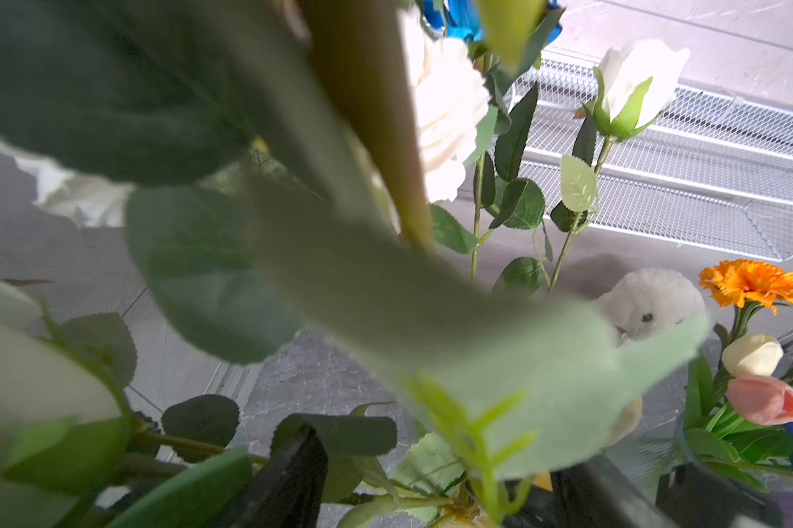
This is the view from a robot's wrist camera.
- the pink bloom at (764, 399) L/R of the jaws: Right
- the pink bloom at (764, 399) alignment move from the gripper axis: Right: 25.3 centimeters, down: 10.9 centimeters
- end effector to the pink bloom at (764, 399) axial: 10.3 centimeters
